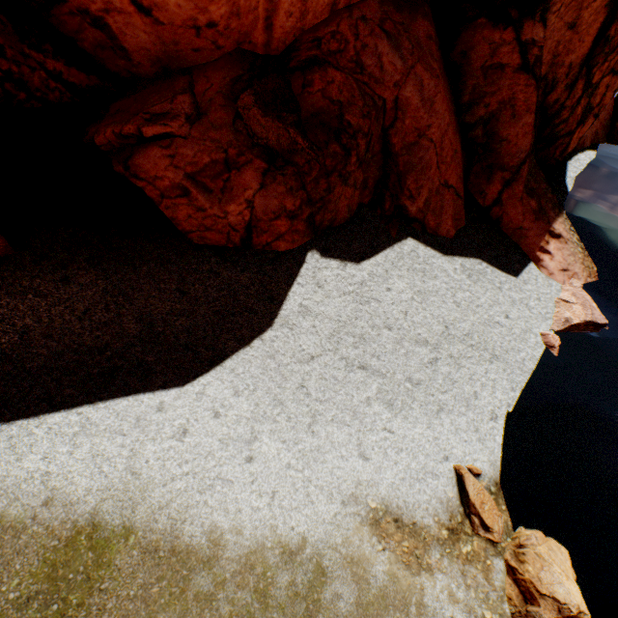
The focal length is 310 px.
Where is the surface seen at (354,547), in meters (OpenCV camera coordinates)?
(0.91, 4.72, 6.13)

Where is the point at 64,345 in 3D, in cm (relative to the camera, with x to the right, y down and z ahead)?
(-564, 83, 712)

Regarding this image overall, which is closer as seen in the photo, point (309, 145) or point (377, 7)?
point (309, 145)

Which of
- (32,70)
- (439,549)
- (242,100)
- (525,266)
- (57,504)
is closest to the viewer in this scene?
(57,504)

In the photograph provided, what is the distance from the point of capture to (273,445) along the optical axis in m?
6.82

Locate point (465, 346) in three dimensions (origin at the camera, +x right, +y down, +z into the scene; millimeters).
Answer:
(4983, 1181, 9812)

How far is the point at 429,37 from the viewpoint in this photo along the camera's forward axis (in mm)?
10781

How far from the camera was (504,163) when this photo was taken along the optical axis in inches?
508

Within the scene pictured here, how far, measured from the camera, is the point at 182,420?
670cm

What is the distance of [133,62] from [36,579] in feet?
44.3

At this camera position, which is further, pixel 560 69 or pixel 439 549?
pixel 560 69

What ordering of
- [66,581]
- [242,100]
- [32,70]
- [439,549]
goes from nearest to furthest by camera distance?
[66,581] → [439,549] → [242,100] → [32,70]

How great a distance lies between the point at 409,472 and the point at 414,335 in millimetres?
3686

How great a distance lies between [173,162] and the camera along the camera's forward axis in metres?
8.13

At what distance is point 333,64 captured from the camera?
9.35 meters

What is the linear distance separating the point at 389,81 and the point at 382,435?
1047cm

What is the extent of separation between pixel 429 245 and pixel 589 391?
283 inches

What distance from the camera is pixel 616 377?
10859mm

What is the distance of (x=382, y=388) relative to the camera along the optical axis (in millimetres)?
8164

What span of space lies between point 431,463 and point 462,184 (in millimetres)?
10390

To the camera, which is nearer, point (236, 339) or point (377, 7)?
point (236, 339)

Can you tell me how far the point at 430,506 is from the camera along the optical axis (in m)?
7.08

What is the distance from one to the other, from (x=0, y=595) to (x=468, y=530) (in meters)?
8.90
